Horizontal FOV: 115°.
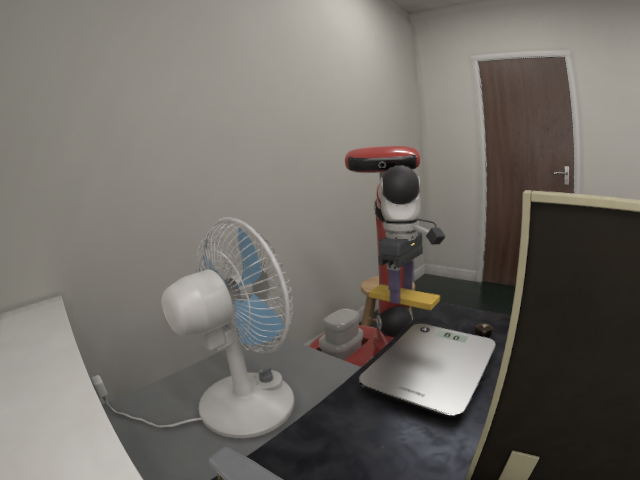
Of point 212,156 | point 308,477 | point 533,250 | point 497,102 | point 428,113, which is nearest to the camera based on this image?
point 533,250

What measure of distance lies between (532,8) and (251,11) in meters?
2.34

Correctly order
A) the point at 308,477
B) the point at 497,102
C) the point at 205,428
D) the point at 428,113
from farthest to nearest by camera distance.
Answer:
the point at 428,113
the point at 497,102
the point at 205,428
the point at 308,477

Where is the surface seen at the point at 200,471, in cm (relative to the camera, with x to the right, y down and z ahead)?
(-20.8, 40.4, 42.7)

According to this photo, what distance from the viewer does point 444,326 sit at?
60.6 centimetres

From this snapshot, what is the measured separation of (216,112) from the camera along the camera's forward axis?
1.21 meters

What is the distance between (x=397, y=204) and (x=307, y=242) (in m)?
1.14

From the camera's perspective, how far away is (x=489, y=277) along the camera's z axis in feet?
8.62

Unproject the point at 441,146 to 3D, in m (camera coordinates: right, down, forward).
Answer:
(1.104, -0.850, 2.674)

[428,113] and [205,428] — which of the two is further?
[428,113]

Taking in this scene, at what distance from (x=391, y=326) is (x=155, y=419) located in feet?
2.38

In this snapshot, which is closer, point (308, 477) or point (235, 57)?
point (308, 477)

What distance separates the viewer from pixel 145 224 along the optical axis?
3.402ft

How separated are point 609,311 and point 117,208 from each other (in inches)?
47.76

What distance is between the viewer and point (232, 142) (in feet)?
4.22

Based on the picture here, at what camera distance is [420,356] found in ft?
1.60

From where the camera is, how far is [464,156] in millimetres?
2556

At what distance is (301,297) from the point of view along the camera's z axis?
1721mm

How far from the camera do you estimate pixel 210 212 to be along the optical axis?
1247 mm

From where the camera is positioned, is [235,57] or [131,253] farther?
[235,57]

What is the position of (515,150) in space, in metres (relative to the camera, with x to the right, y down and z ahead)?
(1.628, -0.745, 2.244)

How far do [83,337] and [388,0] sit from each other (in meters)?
3.09

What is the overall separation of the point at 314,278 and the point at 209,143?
94.3cm
